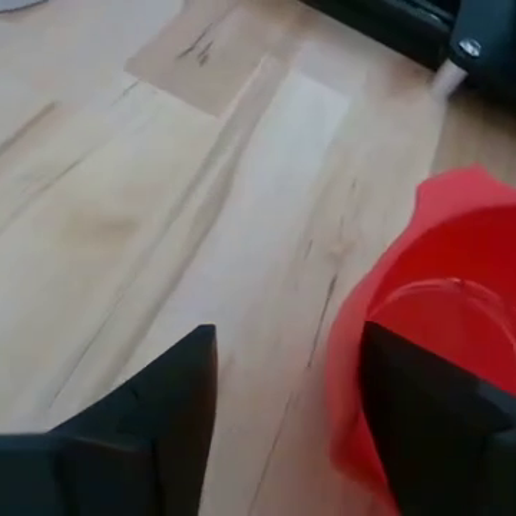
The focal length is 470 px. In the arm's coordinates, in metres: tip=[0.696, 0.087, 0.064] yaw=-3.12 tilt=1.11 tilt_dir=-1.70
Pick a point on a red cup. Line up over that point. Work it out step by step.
Red cup: pixel (496, 330)
Where the gripper would land: (252, 393)
Error right in the picture ~ 0.076 m
Error up in the picture ~ 0.022 m
Picture right, in the arm's axes = (cos(yaw), sin(yaw)) = (cos(-3.12), sin(-3.12)) = (-1.000, -0.022)
Picture up, in the arm's axes = (-sin(yaw), cos(yaw)) = (0.022, -1.000)
Move = error right * picture right + error up * picture up = 0.076 * (-1.000, -0.022) + 0.022 * (0.022, -1.000) = (-0.076, -0.024) m
Target = tip + move = (0.696, 0.087) + (-0.076, -0.024) = (0.620, 0.063) m
Distance to move = sqrt((-0.076)**2 + (-0.024)**2) = 0.080 m
Lined up to begin with (within 0.02 m)? 0.080 >= 0.02, so no
